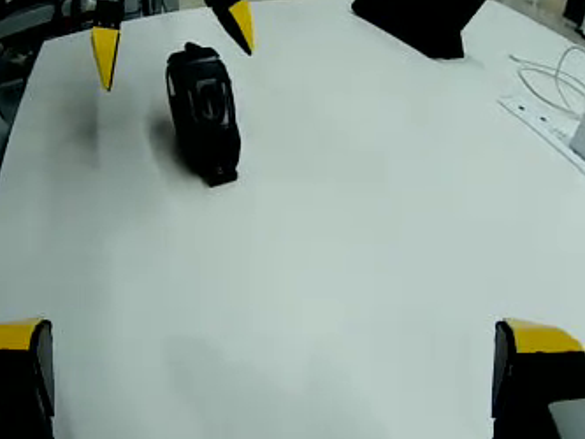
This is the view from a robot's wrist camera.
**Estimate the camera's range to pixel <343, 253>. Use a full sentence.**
The distance between the camera and pixel <343, 253> comes out to 25.6 centimeters.

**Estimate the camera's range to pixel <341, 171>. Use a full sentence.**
The distance between the camera and pixel <341, 171> comes out to 31.3 centimeters.

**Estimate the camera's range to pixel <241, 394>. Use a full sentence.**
The distance between the camera and pixel <241, 394> comes out to 18.8 centimeters.

